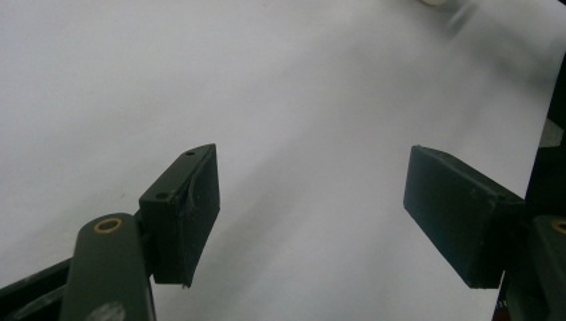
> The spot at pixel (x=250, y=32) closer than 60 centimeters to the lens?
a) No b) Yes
b
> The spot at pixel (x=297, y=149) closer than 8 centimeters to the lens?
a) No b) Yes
a
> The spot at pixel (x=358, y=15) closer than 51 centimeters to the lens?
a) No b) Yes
b
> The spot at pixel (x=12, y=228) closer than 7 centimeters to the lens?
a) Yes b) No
b
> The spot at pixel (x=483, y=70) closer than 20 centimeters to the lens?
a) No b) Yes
a
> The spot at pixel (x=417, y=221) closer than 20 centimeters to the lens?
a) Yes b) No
a
